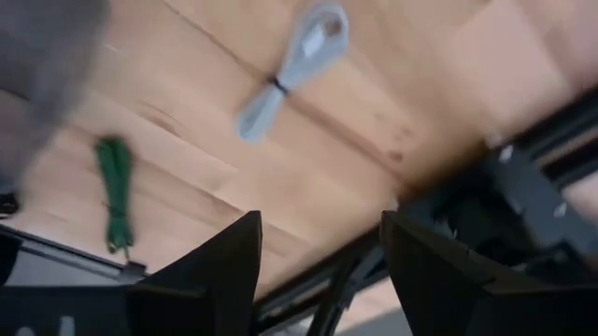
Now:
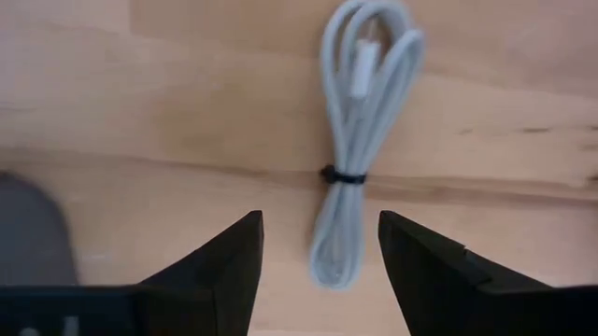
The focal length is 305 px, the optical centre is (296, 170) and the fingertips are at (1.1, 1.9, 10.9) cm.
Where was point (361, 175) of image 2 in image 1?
[286, 88]
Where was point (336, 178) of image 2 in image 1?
[273, 81]
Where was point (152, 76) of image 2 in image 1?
out of view
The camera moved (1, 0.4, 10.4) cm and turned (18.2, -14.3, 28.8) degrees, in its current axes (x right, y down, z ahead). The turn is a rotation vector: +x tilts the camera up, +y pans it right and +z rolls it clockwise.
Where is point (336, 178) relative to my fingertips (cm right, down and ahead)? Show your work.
In image 1: (273, 81)
Lens distortion: small
Corrected for the turn = (273, 81) rotated by (-18.2, 14.3, -28.8) degrees = (331, 179)
Shift in x = 331 - 336 = -5 px, too small to triangulate
Depth ≈ 13.3 cm
Right of the camera = (x - centre x) * depth / focal length = (336 - 296) * 13.3 / 305 = 1.7 cm
Down from the camera = (y - centre y) * depth / focal length = (178 - 170) * 13.3 / 305 = 0.3 cm
From the fingertips = (right, down, depth) - fingertips = (1.7, 0.3, 13.3) - (1.1, 1.9, 10.9) = (0.6, -1.6, 2.4) cm
Would closing now pinch that exact spot? no
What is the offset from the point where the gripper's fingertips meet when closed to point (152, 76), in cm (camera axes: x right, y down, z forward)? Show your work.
In image 1: out of view, so can't triangulate
Depth ≈ 11.9 cm
Right of the camera = (x - centre x) * depth / focal length = (152 - 296) * 11.9 / 305 = -5.6 cm
Down from the camera = (y - centre y) * depth / focal length = (76 - 170) * 11.9 / 305 = -3.7 cm
From the fingertips = (right, down, depth) - fingertips = (-5.6, -3.7, 11.9) - (1.1, 1.9, 10.9) = (-6.7, -5.6, 1.0) cm
Would closing now pinch that exact spot? no
